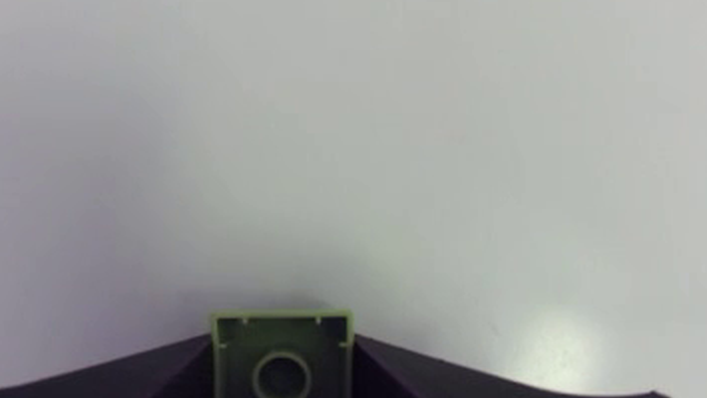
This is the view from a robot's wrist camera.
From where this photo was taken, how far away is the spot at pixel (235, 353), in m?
about 0.096 metres
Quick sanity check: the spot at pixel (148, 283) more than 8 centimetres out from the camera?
yep
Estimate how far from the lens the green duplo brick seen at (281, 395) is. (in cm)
about 9.5 centimetres
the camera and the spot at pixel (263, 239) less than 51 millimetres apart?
nope
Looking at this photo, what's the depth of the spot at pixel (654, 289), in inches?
about 5.0 inches
